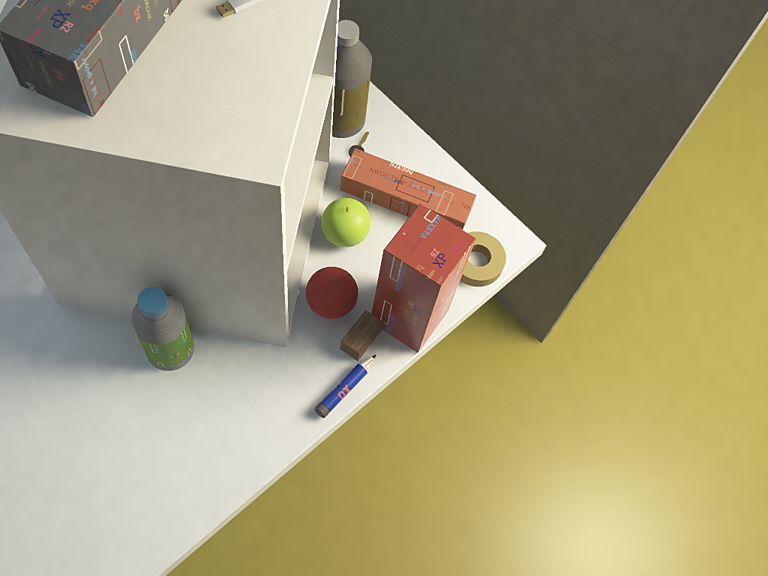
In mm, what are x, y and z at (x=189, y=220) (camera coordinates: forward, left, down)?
(789, 180, -62)

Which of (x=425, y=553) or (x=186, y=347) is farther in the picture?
(x=425, y=553)

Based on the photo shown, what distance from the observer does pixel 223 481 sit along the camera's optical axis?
96.1 centimetres

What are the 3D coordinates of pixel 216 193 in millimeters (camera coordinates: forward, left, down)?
(738, 145, -81)

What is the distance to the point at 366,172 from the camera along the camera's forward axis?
111.1 cm

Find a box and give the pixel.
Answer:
[403,188]

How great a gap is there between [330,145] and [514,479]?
956mm

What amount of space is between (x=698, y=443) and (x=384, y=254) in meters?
1.237

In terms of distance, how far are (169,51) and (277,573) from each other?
46.72 inches

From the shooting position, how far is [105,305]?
3.322 ft

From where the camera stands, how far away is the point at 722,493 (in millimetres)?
1815

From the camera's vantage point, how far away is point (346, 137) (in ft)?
3.860

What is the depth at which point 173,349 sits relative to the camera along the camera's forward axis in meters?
0.960

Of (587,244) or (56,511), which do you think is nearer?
(56,511)

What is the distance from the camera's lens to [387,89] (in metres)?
1.764

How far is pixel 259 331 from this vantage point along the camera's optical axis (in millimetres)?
1006

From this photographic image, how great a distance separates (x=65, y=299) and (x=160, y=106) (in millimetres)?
379

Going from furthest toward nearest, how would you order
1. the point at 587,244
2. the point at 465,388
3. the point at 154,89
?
the point at 465,388, the point at 587,244, the point at 154,89

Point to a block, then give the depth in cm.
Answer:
[361,335], 102.3 cm
